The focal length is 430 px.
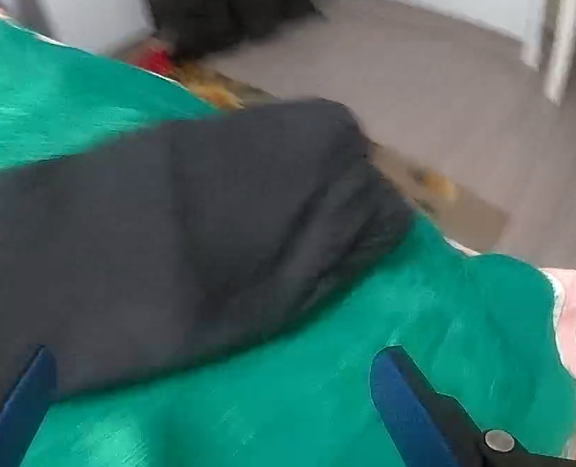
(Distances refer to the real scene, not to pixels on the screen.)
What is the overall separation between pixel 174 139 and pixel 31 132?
15.8 cm

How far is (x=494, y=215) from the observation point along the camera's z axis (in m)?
0.88

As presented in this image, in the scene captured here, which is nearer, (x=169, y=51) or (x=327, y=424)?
(x=327, y=424)

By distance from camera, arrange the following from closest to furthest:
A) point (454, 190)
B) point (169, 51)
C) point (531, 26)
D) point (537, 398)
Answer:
point (537, 398), point (454, 190), point (531, 26), point (169, 51)

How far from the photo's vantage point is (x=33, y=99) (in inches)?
12.74

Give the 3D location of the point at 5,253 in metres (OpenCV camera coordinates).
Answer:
(-0.140, 0.010, 0.181)

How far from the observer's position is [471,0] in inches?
52.00

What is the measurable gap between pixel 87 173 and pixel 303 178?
0.11 meters

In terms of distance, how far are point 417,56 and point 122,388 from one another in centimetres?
141.5

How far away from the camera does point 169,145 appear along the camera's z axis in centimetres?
21.8

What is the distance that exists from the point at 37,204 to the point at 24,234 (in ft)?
0.07

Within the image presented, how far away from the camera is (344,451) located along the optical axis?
6.26 inches

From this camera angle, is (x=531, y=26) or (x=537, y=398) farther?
(x=531, y=26)

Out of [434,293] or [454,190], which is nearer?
[434,293]

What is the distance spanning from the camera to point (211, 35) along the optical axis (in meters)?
1.42

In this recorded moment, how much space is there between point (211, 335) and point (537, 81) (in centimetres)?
149.3

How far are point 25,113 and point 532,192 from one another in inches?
39.81

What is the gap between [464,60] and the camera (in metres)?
1.29

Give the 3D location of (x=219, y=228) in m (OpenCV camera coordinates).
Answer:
(-0.031, -0.002, 0.192)

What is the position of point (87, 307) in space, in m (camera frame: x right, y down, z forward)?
(-0.088, 0.033, 0.173)

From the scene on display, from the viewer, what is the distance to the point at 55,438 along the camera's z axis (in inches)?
5.89

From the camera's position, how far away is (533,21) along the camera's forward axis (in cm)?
118.7

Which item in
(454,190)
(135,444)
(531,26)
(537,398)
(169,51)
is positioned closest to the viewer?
(135,444)
